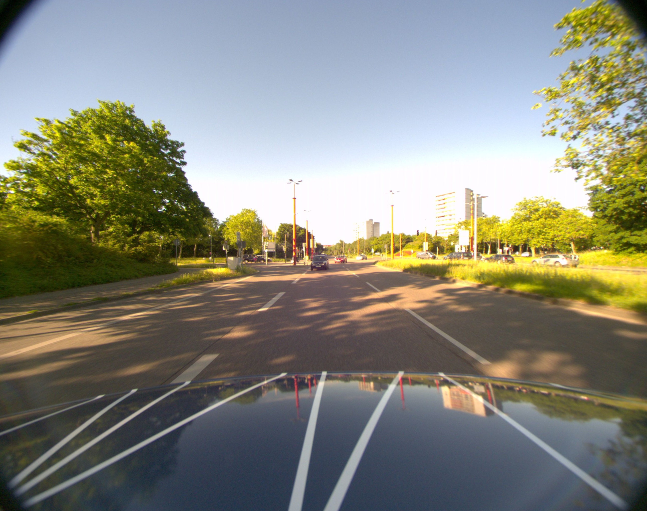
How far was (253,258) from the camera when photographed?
4357 centimetres

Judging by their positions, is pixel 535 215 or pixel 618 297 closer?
pixel 618 297

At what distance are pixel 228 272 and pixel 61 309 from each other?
30.2 feet

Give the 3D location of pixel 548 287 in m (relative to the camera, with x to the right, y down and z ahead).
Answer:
(7.15, 0.93, 7.24)

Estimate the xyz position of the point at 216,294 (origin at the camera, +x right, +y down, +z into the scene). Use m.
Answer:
(-4.96, 1.68, 10.41)

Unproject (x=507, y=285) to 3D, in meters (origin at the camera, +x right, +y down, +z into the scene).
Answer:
(6.63, 1.00, 8.25)

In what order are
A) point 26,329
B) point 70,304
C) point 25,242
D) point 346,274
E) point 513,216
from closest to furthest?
point 26,329 → point 70,304 → point 25,242 → point 346,274 → point 513,216

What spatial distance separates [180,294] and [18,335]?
544 cm

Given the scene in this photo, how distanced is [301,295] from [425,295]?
15.9ft

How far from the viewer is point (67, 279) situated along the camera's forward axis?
1049 cm

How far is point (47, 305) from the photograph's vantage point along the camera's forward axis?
26.1 feet

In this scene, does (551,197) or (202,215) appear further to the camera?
(551,197)

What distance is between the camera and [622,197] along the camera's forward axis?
23.3 meters

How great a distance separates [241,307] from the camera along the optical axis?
776 centimetres

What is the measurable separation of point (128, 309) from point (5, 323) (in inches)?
98.2

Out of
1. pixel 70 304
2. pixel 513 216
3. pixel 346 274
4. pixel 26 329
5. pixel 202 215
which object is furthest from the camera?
pixel 513 216

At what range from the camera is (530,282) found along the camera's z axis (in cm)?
810

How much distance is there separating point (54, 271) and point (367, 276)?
16461 mm

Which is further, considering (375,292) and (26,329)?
(375,292)

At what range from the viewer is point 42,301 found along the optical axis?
8.44 m

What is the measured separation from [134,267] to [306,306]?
47.5 ft

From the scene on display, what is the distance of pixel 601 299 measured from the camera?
5.60 meters

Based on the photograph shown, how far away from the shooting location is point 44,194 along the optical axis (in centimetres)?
1357
